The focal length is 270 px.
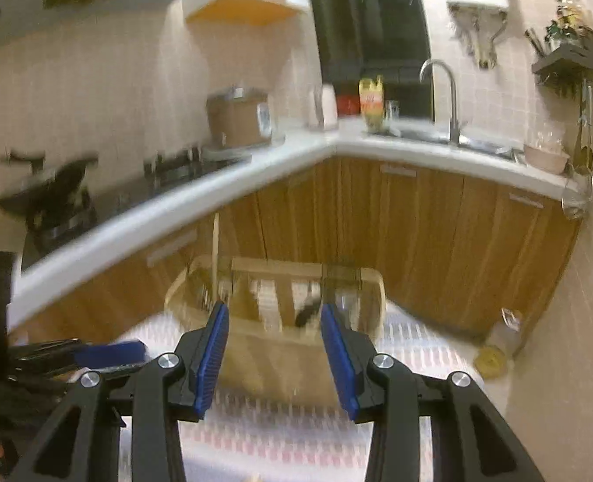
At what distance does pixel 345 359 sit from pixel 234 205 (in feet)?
2.24

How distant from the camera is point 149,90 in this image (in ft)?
2.96

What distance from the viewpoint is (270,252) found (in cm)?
90.7

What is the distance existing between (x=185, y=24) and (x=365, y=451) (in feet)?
5.10

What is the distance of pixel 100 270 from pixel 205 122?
0.97 meters

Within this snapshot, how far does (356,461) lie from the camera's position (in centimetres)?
20.3

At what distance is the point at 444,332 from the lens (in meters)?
1.09

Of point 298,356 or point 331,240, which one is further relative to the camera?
point 331,240

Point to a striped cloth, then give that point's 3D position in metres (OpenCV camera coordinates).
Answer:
(300, 447), at (0.009, 0.219, 0.225)

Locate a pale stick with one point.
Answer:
[215, 246]

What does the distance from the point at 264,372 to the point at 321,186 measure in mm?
904

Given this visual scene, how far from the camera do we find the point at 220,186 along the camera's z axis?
25.43 inches

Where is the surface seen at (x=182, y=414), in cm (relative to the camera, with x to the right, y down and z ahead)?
(-3.2, 5.0, 6.0)

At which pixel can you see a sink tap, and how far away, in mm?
(453, 112), 1028 mm

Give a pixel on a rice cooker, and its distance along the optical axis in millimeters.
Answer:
(241, 116), 963 millimeters

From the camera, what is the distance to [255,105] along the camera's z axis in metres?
0.97

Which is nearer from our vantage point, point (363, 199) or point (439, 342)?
point (439, 342)

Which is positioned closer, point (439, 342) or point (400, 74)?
point (439, 342)

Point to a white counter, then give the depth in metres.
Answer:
(199,197), 0.605 metres

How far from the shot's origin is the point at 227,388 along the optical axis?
0.29 meters

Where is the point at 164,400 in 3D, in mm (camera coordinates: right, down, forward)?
(-35, 43, 57)

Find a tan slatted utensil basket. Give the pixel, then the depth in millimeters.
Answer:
(278, 351), 199 millimeters

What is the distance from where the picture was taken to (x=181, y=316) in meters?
0.21
